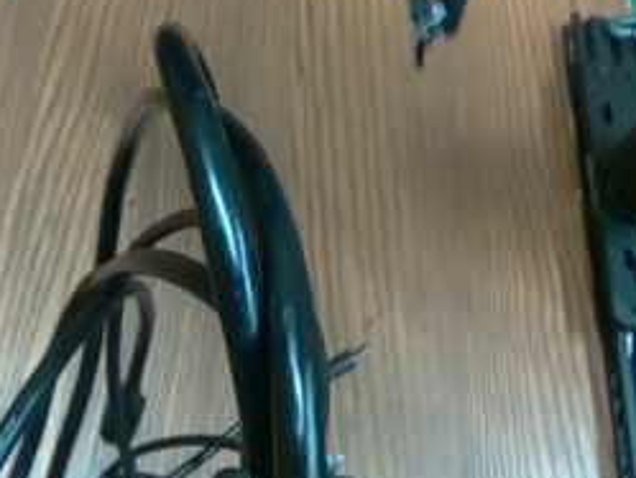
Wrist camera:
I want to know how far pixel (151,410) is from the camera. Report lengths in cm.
About 44.8 centimetres.
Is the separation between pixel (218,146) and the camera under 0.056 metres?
No.
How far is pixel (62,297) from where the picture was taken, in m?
About 0.466 metres.
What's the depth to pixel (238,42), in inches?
About 22.4 inches.
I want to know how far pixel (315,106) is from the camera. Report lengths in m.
About 0.556 metres.
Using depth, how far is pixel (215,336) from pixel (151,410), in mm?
About 54 millimetres.
